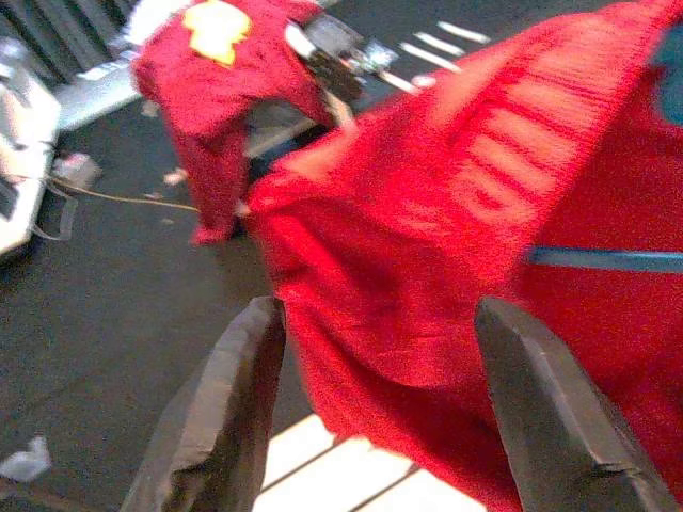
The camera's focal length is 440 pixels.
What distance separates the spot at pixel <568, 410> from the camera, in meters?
0.07
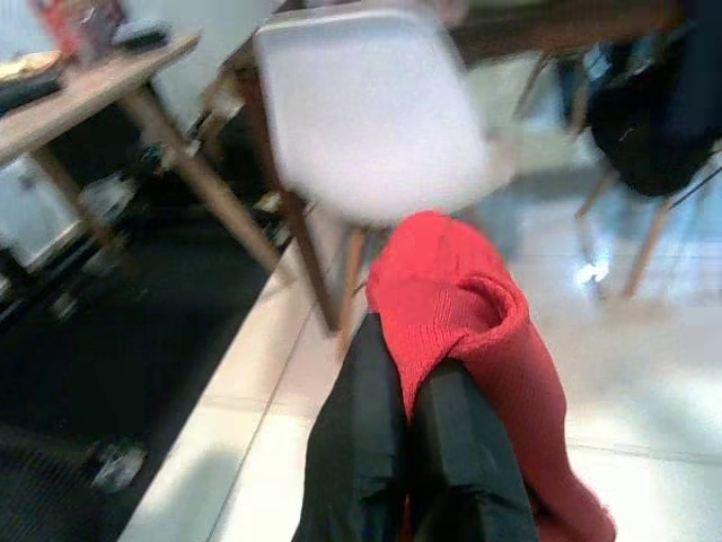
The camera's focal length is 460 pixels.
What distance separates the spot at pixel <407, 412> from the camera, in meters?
0.08
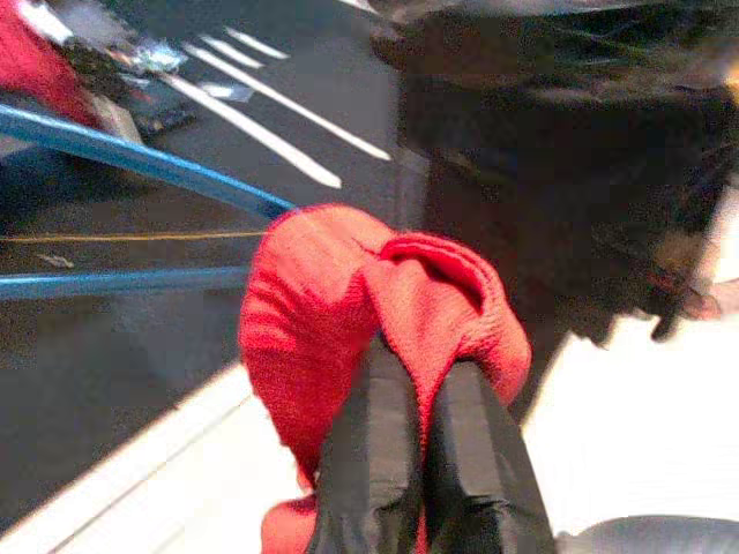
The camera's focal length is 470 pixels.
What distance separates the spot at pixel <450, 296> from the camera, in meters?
0.09
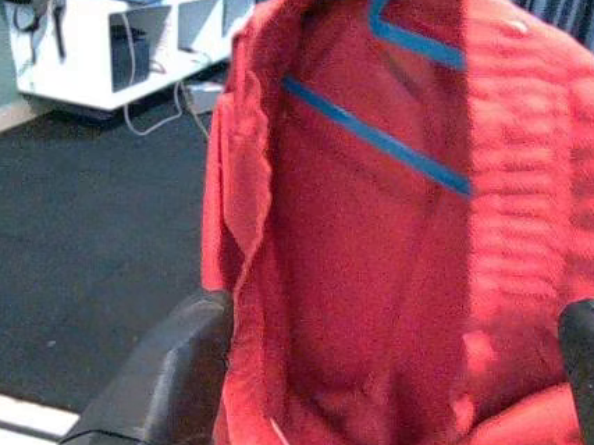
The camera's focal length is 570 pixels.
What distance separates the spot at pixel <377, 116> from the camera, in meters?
0.29
